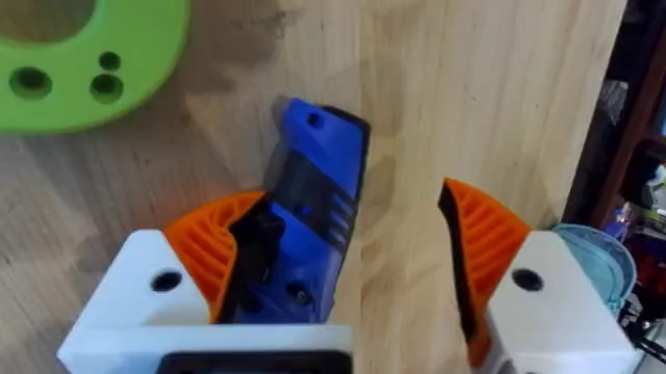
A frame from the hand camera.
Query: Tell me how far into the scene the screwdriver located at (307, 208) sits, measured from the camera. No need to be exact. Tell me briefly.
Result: The depth of the screwdriver located at (307, 208) is 187 mm.
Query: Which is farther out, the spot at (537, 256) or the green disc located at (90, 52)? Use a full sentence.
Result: In terms of distance to the camera, between the spot at (537, 256) and the green disc located at (90, 52) the larger belongs to the spot at (537, 256).
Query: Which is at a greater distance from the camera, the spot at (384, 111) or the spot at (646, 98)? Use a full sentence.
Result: Of the spot at (384, 111) and the spot at (646, 98), the more distant from the viewpoint is the spot at (646, 98).
